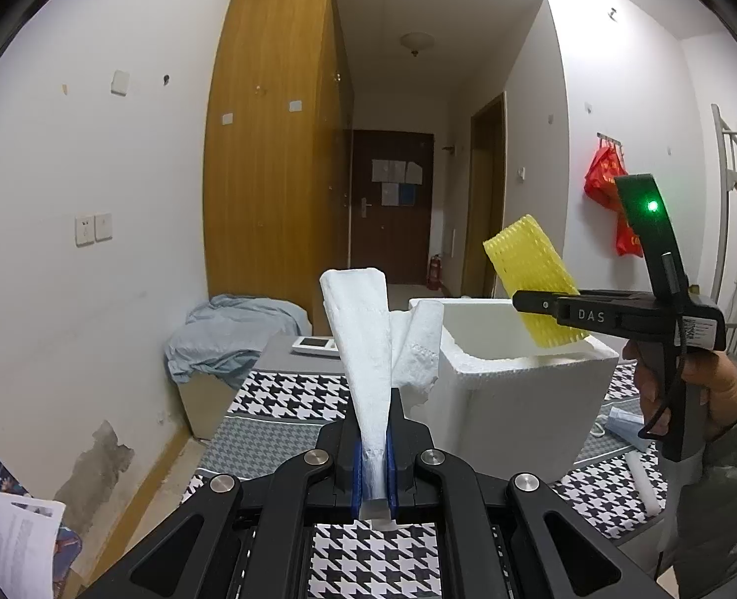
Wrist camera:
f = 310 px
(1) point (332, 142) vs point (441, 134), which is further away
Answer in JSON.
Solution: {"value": "point (441, 134)"}
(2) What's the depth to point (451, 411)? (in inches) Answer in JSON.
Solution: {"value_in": 8.2}
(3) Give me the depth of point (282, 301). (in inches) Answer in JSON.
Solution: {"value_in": 58.3}
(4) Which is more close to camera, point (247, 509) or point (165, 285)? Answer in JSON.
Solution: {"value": "point (247, 509)"}
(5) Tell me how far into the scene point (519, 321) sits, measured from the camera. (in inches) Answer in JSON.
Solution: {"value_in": 14.1}
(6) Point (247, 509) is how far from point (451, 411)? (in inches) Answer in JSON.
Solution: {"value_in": 7.0}
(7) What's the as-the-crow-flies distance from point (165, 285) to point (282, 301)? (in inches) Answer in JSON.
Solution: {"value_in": 23.1}
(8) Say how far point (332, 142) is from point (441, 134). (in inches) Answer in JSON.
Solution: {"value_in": 89.1}
